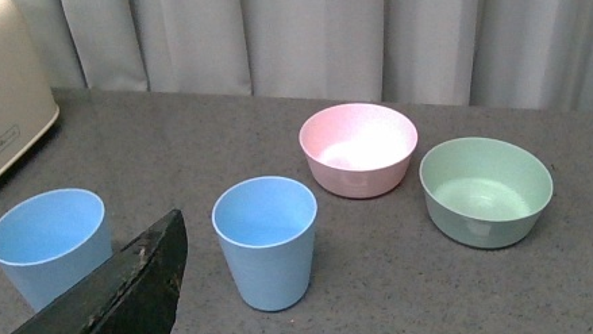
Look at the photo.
The left/right displacement of the blue cup at (262,215) relative to the tool tip is 0.081 m left.
Along the tool axis, the blue cup at (262,215) sits beyond the tool tip by 0.254 m.
